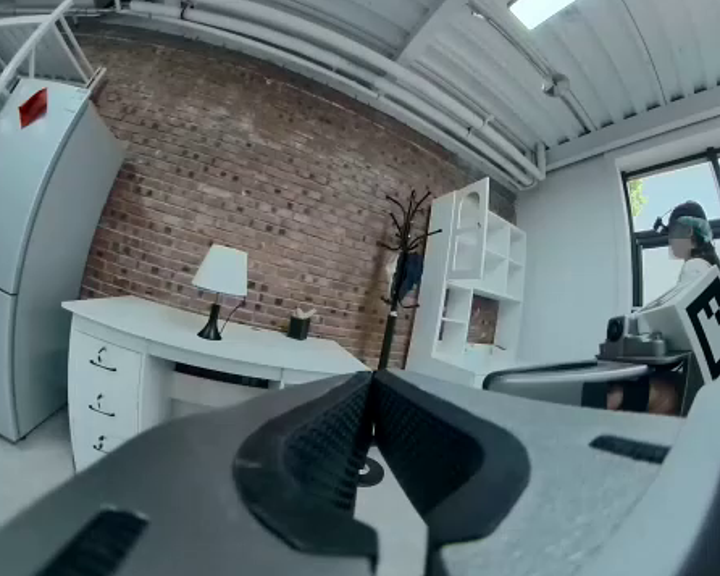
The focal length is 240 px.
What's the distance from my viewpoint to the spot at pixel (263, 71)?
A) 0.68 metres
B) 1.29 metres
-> B
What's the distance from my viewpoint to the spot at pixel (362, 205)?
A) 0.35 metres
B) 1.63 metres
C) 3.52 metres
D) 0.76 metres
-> B
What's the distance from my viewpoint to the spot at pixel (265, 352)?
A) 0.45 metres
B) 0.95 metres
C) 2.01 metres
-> B
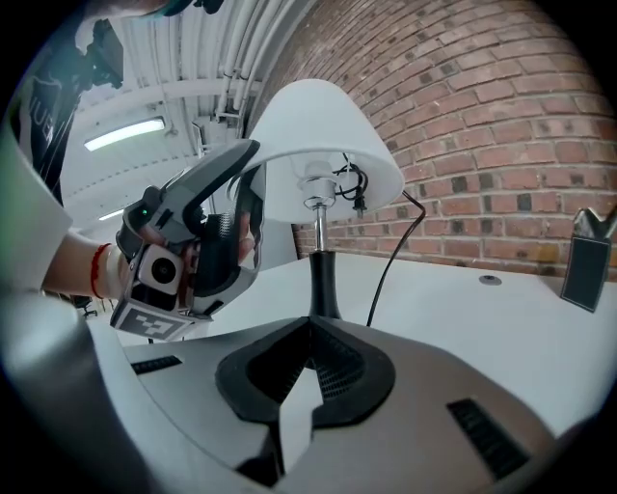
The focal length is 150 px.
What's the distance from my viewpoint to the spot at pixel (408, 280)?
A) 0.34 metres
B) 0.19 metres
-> A
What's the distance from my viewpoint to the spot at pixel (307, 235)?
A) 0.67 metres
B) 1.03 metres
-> B
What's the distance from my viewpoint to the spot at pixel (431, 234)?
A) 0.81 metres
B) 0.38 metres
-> B
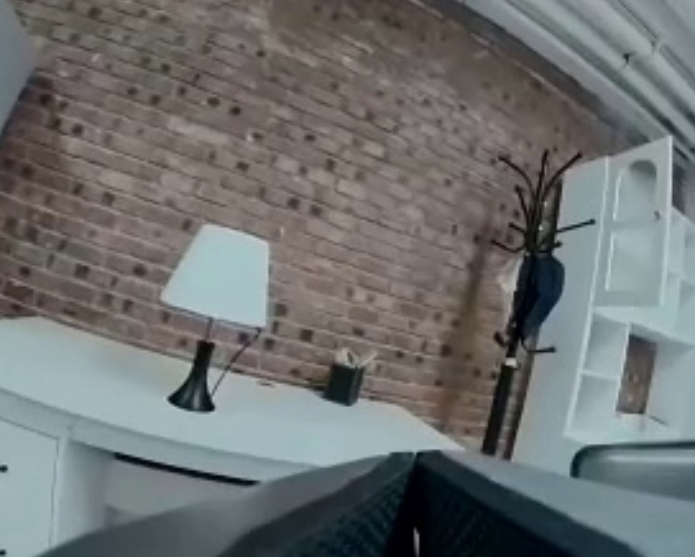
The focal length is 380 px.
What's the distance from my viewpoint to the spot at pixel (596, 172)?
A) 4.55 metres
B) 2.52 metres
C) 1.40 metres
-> C
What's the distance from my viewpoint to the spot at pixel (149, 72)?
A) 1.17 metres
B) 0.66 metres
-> A
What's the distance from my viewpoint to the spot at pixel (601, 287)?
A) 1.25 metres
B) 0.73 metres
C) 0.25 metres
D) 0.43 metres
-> A
